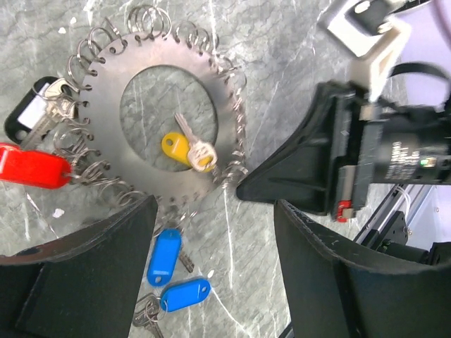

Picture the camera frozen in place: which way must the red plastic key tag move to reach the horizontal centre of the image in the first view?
Right.
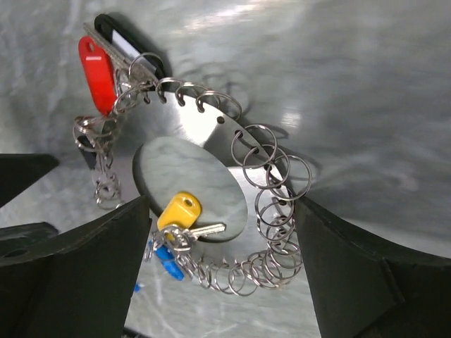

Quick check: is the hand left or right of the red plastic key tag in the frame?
Right.
